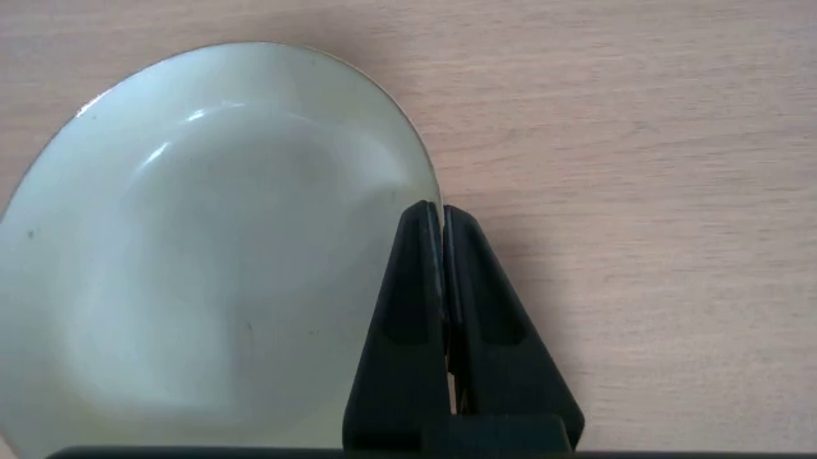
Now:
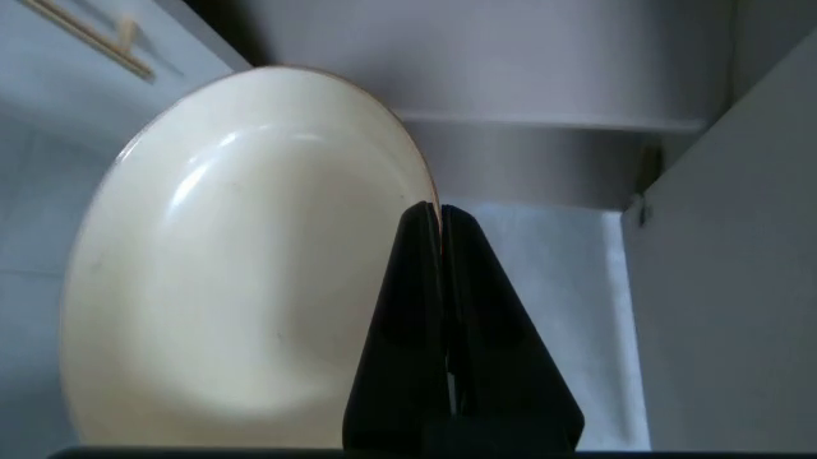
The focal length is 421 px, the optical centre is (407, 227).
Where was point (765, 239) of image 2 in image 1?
out of view
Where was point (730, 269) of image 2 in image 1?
out of view
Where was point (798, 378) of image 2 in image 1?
out of view
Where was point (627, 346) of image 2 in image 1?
out of view
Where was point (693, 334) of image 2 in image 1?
out of view
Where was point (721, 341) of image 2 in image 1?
out of view
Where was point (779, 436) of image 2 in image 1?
out of view
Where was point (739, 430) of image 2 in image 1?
out of view
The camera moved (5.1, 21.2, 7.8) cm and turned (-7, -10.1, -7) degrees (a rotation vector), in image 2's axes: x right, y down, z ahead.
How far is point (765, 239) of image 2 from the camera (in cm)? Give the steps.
Same point in image 1: out of view, so can't triangulate
Depth by eye ≈ 27.6 cm
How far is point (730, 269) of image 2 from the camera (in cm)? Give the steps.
Same point in image 1: out of view, so can't triangulate
Depth by eye ≈ 32.3 cm
